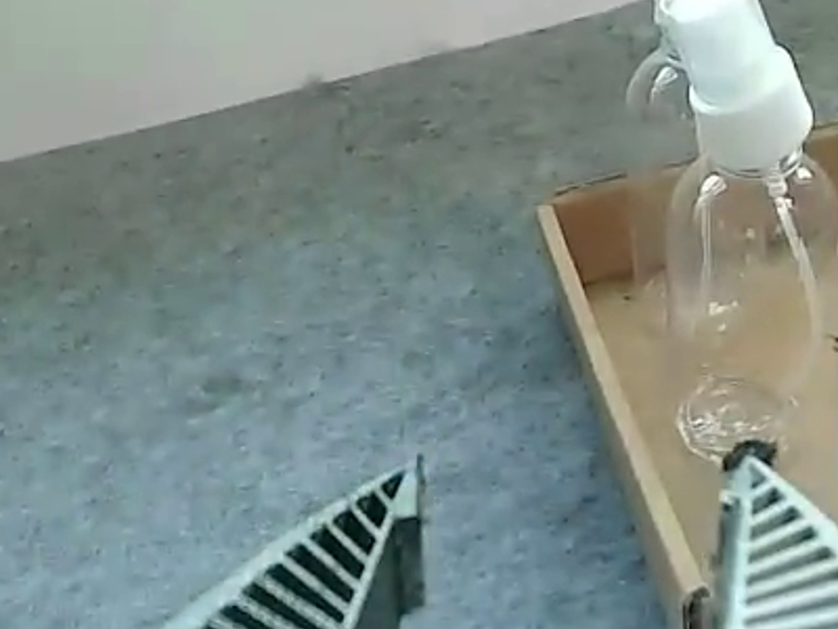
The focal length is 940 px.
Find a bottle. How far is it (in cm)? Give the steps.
Location: (755, 219)
Edges: (669, 209), (837, 205)
Size in the image = √((837 − 669)² + (209 − 205)²) = 168 px
True size ≈ 3.9 cm
Depth = focal length × true size / size in the image = 940 × 3.9 / 168 = 21.8 cm
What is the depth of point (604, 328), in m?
0.325
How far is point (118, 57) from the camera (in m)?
0.463
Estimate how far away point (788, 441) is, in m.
0.280
